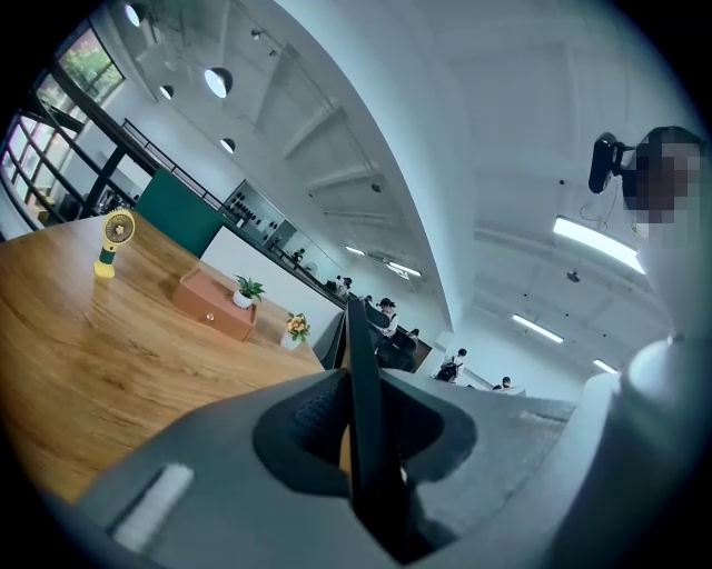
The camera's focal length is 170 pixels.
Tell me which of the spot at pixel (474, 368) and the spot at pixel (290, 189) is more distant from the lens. The spot at pixel (290, 189)
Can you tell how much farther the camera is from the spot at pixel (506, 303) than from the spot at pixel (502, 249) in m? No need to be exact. Roughly 0.9 m
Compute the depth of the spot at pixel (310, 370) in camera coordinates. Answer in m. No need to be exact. Roughly 0.6 m
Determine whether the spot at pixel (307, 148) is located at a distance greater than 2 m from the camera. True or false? True
